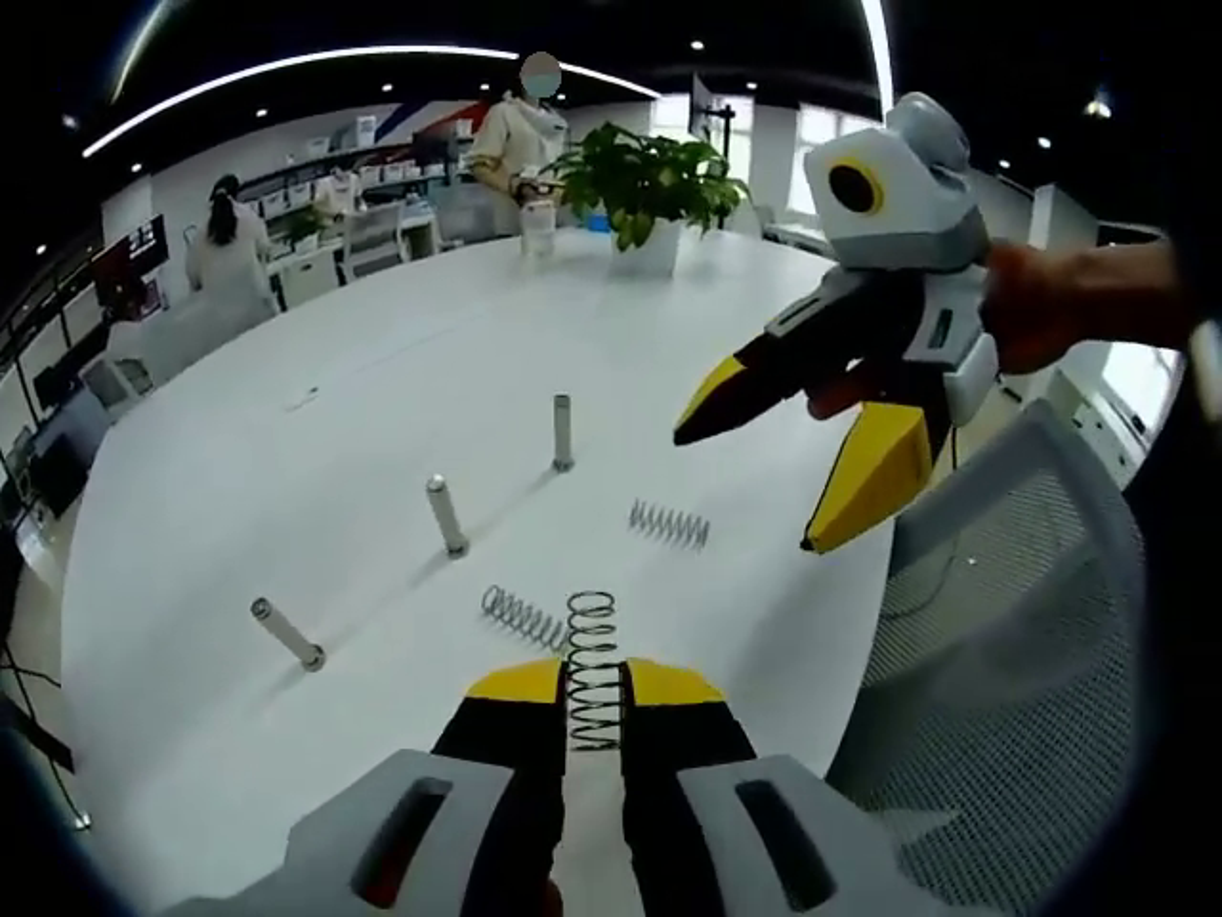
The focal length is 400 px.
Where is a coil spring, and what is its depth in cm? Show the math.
Location: (676, 526)
Edges: (631, 514), (707, 535)
Size in pixels = sqrt((707 - 631)^2 + (535 - 514)^2) = 79 px
Real size: about 5.2 cm
Distance = focal length * real size / size in pixels = 400 * 5.2 / 79 = 26.3 cm
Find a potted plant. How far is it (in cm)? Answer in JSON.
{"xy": [655, 186], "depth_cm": 58.9}
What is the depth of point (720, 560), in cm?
24.2
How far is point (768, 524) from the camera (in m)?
0.27
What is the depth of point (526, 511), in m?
0.27
